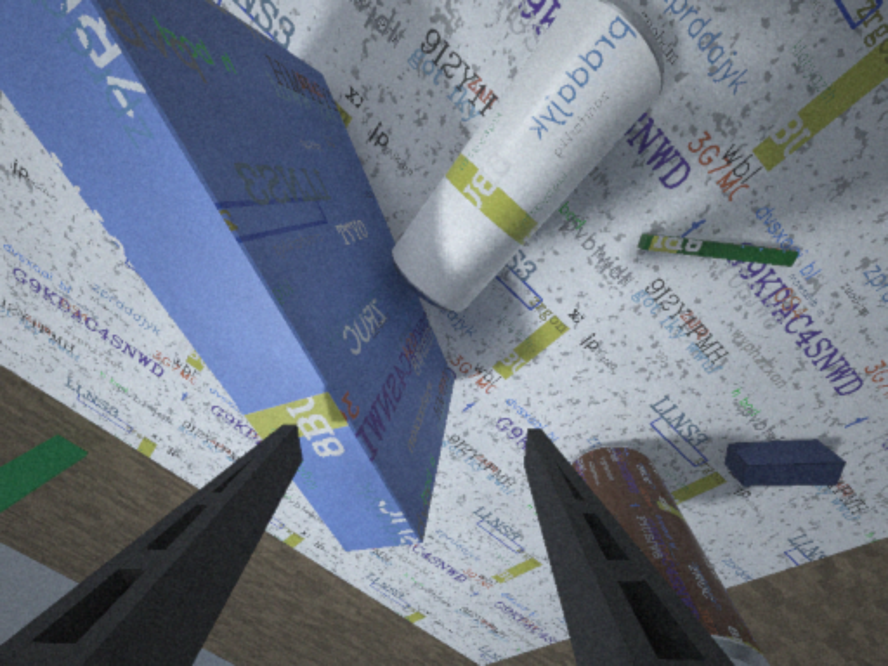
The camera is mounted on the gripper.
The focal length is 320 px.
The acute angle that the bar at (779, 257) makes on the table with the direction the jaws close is 5°.
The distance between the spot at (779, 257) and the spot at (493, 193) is 16.4 cm.
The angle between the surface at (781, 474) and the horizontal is 1°.
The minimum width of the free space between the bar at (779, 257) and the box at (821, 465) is 13.1 cm.
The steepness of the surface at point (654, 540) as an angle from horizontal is 90°.
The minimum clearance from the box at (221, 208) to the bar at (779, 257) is 13.6 cm.
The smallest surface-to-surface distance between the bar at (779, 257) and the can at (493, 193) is 5.4 cm.
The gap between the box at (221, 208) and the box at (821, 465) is 20.4 cm.
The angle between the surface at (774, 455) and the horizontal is 89°.
